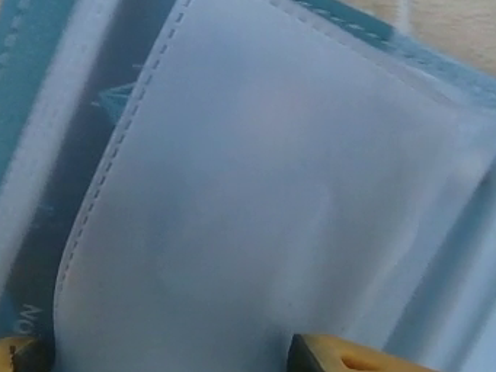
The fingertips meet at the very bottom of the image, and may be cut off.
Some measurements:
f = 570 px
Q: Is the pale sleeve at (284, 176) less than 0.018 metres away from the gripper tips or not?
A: No.
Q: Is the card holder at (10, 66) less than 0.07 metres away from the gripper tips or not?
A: Yes.
